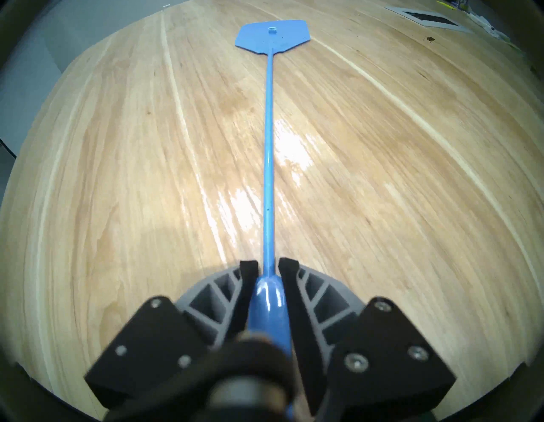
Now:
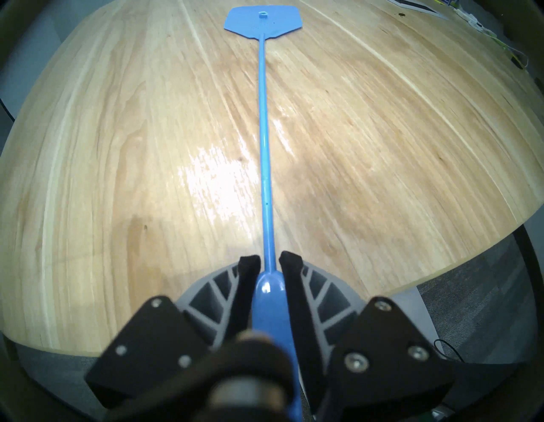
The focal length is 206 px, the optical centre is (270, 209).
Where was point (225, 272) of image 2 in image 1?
on the gripper
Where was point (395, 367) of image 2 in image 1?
on the gripper
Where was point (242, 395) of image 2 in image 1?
on the gripper
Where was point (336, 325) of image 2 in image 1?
on the gripper
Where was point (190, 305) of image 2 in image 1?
on the gripper
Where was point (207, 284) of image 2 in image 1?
on the gripper
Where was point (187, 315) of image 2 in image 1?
on the gripper
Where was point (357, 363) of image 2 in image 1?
on the gripper
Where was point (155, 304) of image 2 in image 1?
on the gripper
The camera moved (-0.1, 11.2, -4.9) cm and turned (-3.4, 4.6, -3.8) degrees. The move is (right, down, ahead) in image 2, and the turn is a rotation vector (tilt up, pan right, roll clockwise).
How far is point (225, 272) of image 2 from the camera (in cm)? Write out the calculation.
Same point in image 1: it moves with the camera, so can't triangulate
Estimated depth: about 10.0 cm
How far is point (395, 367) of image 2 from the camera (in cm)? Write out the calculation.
Same point in image 1: it moves with the camera, so can't triangulate
Estimated depth: about 4.8 cm
